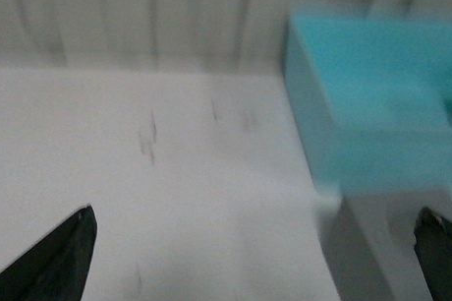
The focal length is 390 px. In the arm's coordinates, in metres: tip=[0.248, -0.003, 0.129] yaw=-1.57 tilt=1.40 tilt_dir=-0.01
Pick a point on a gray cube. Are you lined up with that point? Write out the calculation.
Gray cube: at (369, 244)
Going straight down, the gripper lands: below the picture
Error right in the picture ≈ 0.119 m
Error up in the picture ≈ 0.095 m
Picture right, in the arm's axes = (cos(yaw), sin(yaw)) = (cos(-1.57), sin(-1.57)) = (0.001, -1.000)
Picture up, in the arm's axes = (-sin(yaw), cos(yaw)) = (1.000, 0.001)
Move = error right * picture right + error up * picture up = 0.119 * (0.001, -1.000) + 0.095 * (1.000, 0.001) = (0.095, -0.119) m
Target = tip + move = (0.248, -0.003) + (0.095, -0.119) = (0.343, -0.122) m
Length of the move = sqrt(0.095^2 + (-0.119)^2) = 0.152 m
Lined up (within 0.02 m)? 0.152 >= 0.02, so no
